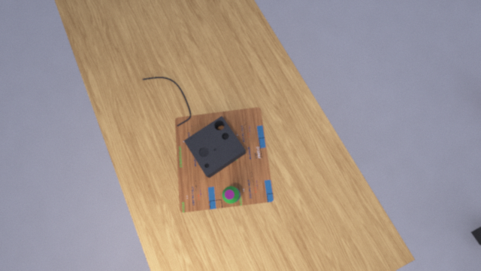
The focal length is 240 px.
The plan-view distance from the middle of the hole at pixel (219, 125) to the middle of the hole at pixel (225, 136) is 1.9 inches.
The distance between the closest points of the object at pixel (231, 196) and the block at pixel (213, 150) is 2.9 inches.
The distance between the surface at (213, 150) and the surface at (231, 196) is 7.8 inches.
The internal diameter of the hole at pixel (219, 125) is 1.5 inches.
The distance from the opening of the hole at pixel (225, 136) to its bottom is 1.3 inches.
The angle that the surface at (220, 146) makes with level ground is 0°.
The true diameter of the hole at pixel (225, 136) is 1.0 inches.
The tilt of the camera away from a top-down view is 14°.
